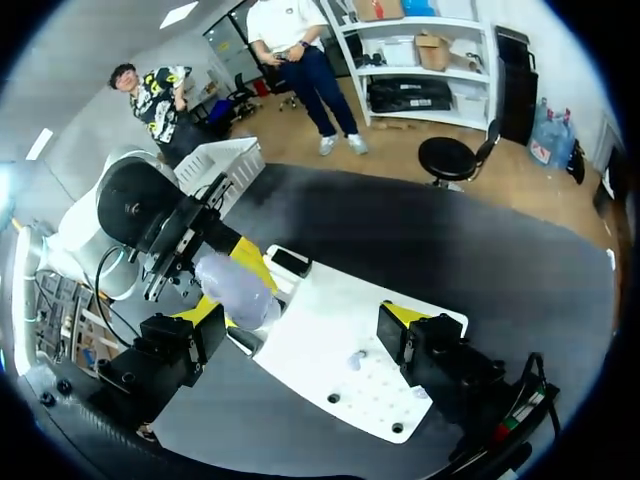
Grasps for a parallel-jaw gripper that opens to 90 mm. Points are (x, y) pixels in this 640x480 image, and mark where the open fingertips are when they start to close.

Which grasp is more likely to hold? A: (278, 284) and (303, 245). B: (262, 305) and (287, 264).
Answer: A

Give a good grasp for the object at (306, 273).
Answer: [[287, 280], [301, 251]]

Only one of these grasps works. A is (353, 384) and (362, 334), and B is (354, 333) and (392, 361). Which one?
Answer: A

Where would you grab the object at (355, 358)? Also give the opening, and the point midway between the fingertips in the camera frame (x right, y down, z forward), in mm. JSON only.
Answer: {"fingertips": [[343, 357], [374, 361]], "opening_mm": 34, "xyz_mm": [53, 133, 190]}

